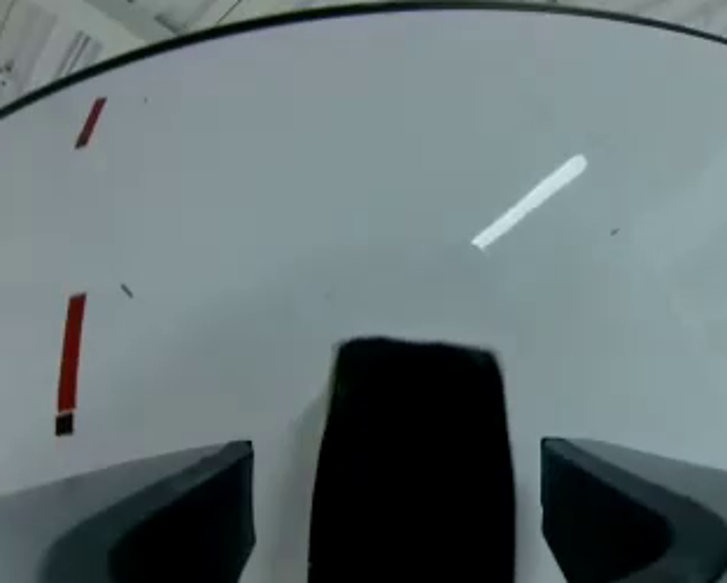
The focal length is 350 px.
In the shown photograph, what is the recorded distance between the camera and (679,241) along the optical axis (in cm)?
15.3

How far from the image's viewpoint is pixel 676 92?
223 mm

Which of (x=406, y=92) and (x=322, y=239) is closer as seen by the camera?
(x=322, y=239)

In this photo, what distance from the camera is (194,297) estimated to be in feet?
0.507

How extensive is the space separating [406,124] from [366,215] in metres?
0.075

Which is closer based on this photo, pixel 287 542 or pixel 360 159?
pixel 287 542

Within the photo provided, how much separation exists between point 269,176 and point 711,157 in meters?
0.319

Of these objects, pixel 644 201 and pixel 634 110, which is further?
pixel 634 110

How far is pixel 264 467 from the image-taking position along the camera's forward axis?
4.79 inches

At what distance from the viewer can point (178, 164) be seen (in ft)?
0.642

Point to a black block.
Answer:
(406, 537)

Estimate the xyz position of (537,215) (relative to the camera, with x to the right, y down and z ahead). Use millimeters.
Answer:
(89, -39, 165)

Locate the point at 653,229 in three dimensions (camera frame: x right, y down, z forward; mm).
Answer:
(161, -34, 157)

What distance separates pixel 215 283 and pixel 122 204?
0.091 m

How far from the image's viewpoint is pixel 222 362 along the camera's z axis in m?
0.140

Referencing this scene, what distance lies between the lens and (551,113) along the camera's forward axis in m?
0.203

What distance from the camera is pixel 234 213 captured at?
0.175 metres

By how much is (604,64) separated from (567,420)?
1.027 feet
